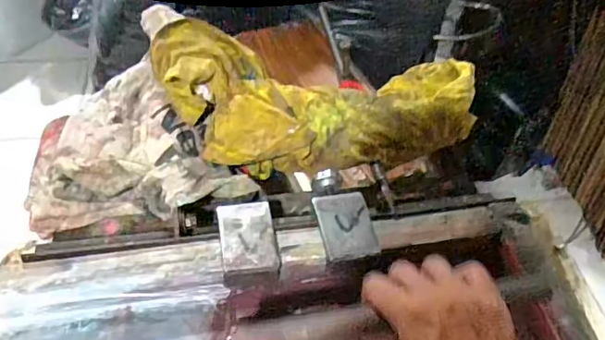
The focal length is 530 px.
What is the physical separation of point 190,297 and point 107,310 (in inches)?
3.08

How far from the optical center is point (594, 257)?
4.728ft

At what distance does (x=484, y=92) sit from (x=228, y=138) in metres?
1.302

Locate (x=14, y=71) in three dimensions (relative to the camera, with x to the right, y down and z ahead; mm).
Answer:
(-988, -338, 1825)

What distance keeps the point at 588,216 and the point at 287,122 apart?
1.217 meters

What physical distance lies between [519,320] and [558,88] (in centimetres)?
112.9

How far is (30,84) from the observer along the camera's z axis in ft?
5.884

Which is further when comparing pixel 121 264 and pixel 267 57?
pixel 267 57

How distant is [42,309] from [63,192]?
0.483 feet

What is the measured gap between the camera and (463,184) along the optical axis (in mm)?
1795

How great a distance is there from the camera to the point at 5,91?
69.53 inches

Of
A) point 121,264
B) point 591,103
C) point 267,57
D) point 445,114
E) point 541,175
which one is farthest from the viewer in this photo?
point 541,175

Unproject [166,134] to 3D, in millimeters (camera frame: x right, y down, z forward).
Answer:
(-147, -39, 576)

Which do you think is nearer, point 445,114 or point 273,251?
point 273,251

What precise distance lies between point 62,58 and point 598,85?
1.624 metres

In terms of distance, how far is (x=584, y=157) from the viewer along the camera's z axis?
1.449 metres

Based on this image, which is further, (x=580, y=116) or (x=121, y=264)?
(x=580, y=116)

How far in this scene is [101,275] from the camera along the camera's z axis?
489 mm

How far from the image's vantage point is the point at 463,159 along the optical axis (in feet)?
5.804

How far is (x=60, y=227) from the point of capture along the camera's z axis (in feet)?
1.950

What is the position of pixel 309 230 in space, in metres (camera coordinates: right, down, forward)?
(0.007, 0.062, 0.546)

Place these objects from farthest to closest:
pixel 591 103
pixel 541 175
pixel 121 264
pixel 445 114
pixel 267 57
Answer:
pixel 541 175
pixel 591 103
pixel 267 57
pixel 445 114
pixel 121 264

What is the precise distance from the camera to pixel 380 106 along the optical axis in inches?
24.34
